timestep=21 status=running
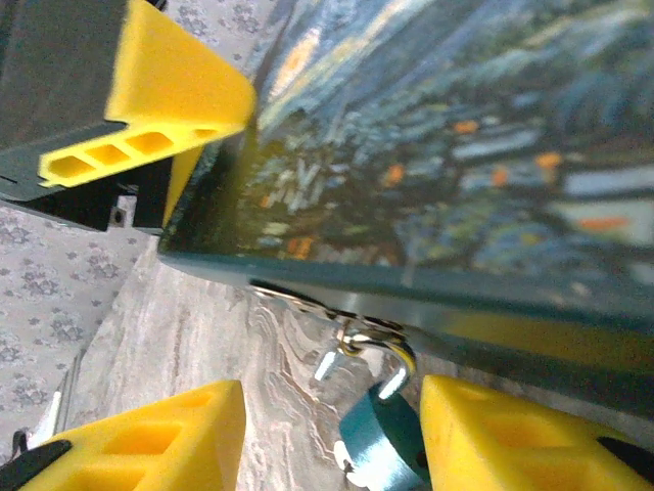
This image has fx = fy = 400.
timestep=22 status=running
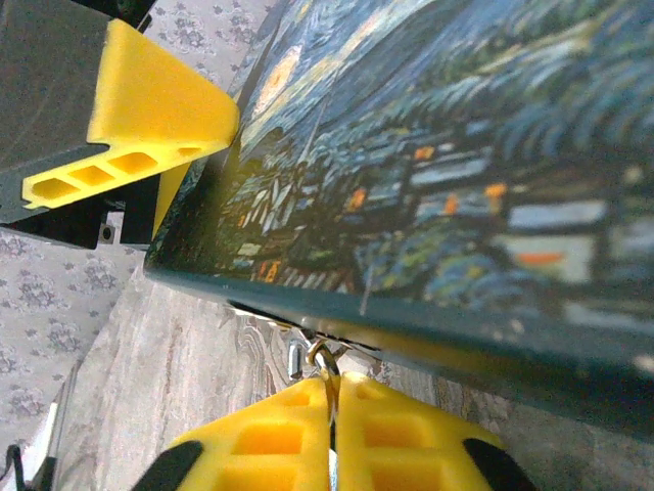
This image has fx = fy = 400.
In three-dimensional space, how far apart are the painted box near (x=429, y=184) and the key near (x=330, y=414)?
Roughly 5.0 cm.
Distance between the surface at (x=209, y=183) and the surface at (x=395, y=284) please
Roughly 8.9 cm.
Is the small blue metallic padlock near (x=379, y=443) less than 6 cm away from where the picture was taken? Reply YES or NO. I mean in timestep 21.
NO.
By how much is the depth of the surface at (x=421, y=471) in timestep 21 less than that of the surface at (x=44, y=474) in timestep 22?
33.2 cm.
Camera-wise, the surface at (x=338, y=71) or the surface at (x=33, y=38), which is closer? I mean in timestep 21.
The surface at (x=338, y=71).
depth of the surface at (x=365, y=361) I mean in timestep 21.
Roughly 14.5 cm.
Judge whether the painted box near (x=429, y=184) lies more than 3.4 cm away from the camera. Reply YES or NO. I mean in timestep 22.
YES.
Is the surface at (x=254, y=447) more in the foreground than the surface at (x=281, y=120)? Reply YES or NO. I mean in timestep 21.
NO.
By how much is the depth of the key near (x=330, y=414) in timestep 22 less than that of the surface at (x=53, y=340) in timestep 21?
54.8 cm.
